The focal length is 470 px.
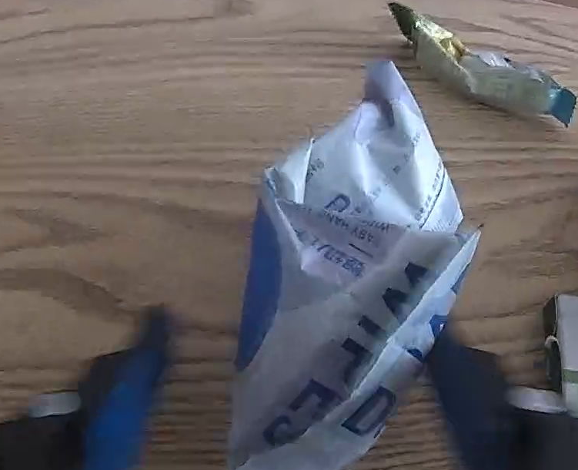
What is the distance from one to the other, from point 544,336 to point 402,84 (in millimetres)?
97

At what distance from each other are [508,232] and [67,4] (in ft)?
0.855

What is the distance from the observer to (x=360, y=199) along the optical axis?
0.106 metres

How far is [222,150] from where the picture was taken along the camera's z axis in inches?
6.95

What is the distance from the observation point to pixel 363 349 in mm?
92

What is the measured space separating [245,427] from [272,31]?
0.191m

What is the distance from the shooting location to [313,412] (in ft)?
0.305

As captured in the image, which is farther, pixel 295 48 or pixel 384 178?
pixel 295 48

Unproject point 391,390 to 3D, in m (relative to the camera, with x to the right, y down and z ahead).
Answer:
(0.022, 0.034, 0.097)

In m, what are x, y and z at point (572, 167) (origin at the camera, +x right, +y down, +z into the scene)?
(0.129, -0.028, 0.186)

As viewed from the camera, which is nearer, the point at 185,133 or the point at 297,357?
the point at 297,357

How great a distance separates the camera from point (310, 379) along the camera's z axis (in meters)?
0.094

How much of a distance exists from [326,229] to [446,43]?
0.152 meters

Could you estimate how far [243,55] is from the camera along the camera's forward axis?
8.26 inches

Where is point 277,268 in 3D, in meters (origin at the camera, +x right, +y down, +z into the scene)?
(-0.002, 0.007, 0.097)

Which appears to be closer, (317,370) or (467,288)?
(317,370)

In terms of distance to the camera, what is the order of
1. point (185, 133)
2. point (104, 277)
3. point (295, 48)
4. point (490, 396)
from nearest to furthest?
point (490, 396)
point (104, 277)
point (185, 133)
point (295, 48)

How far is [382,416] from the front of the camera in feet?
0.323

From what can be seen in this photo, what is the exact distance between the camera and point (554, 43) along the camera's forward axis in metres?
0.246

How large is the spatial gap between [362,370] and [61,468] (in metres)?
0.059

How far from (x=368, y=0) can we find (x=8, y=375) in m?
0.256

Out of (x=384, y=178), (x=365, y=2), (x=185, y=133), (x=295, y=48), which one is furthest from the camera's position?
(x=365, y=2)

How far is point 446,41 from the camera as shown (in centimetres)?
20.2
